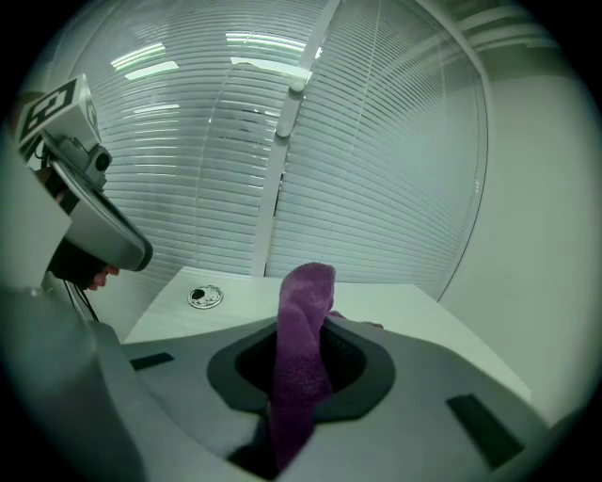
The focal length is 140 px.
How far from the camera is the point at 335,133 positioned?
0.294 meters

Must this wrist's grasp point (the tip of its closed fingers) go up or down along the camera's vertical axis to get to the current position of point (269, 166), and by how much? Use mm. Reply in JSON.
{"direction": "up", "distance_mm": 205}

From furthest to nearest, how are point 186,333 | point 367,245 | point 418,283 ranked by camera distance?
point 418,283, point 367,245, point 186,333

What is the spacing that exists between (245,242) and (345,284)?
0.315m

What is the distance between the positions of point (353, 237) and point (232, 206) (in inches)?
13.06

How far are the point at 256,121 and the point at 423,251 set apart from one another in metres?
0.734

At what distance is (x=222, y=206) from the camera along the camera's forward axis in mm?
296

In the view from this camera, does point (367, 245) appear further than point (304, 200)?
Yes

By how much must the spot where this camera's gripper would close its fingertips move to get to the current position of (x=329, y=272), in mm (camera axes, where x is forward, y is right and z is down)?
(-3, 28, -30)

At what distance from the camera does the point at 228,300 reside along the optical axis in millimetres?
246

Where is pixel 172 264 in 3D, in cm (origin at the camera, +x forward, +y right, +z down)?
(30.7, -35.2, 6.2)

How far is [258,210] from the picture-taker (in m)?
0.319

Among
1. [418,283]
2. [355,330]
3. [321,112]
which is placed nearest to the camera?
[355,330]

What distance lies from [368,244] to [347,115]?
0.369 meters

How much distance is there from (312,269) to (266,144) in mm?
296

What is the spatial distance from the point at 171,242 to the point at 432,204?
0.861 m

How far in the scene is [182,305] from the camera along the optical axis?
195 millimetres

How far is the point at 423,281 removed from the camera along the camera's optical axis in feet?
1.886

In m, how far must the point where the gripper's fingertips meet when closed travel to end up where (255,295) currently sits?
0.210

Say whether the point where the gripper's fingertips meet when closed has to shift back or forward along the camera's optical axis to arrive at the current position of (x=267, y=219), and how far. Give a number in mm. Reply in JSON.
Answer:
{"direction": "forward", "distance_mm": 196}

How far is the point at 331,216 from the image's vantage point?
367 millimetres

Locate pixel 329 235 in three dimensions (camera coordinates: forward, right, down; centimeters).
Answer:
(38.6, 7.8, -1.5)

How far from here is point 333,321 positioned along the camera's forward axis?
0.086 m

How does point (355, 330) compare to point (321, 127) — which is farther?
point (321, 127)

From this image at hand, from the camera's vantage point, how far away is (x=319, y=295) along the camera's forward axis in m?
0.092

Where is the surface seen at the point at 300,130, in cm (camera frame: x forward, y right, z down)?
(27.7, -0.2, -25.4)
